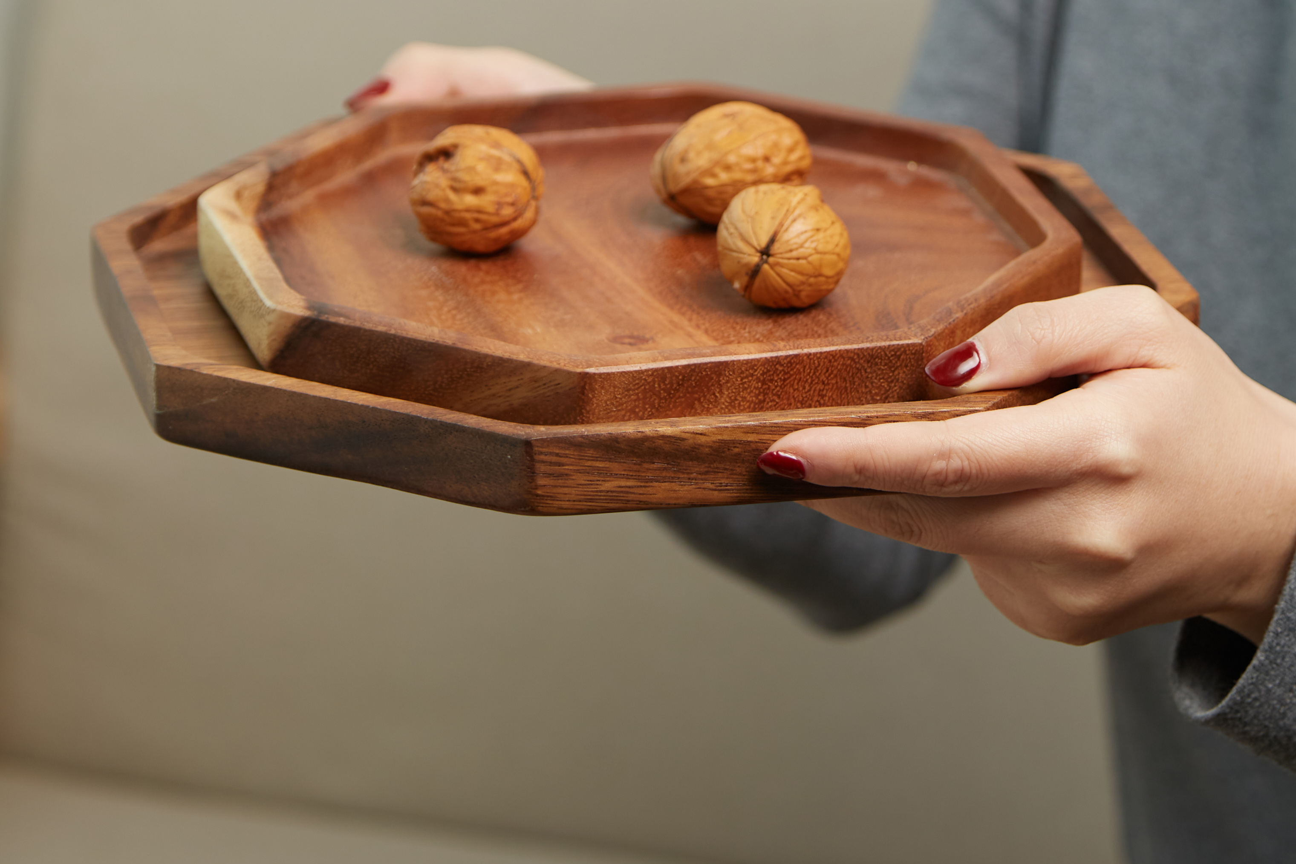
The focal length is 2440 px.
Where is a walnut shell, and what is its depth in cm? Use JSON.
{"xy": [726, 157], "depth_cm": 67.5}
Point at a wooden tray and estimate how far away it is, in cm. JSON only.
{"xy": [469, 447], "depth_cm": 55.8}
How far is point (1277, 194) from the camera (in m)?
0.862
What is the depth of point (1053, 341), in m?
0.579
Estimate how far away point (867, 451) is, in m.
0.555
